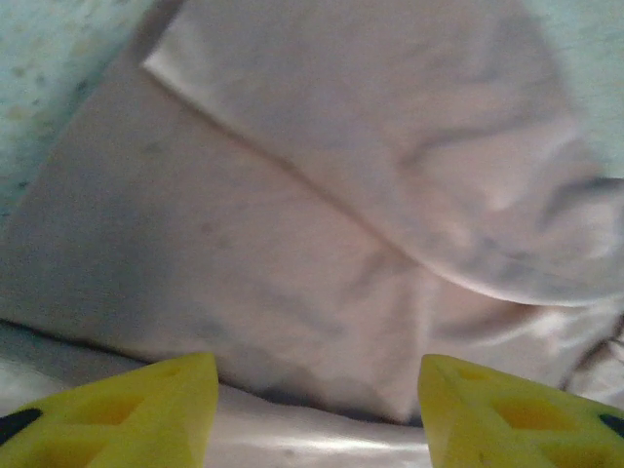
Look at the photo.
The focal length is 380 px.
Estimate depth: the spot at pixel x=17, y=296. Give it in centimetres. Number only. 9.2
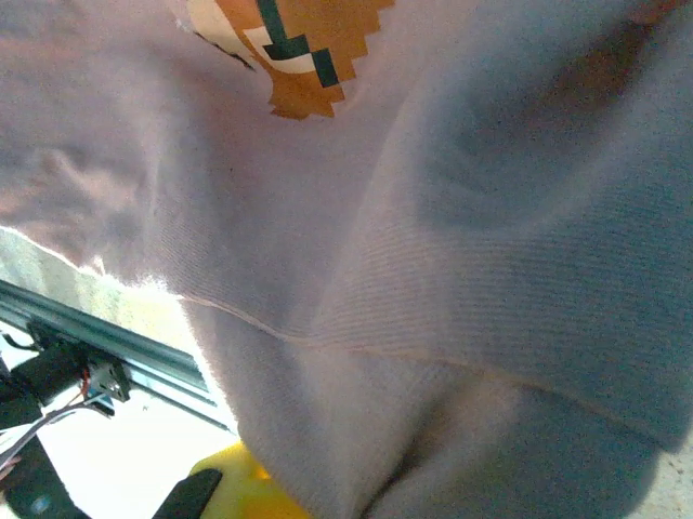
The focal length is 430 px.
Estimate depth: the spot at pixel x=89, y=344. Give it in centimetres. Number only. 52.6
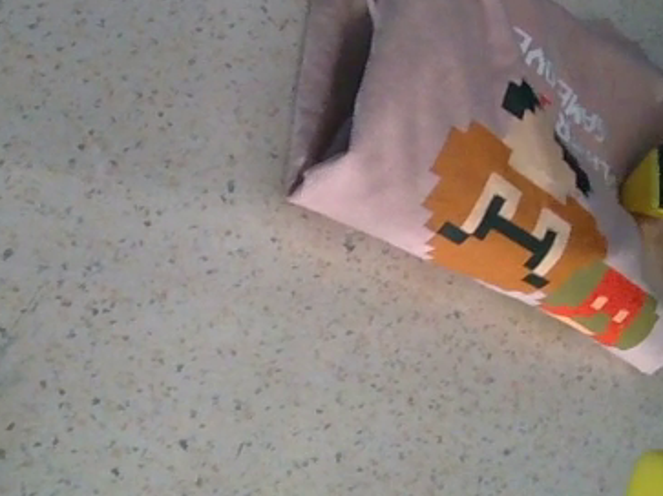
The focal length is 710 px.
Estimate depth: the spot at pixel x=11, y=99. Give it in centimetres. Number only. 24.5
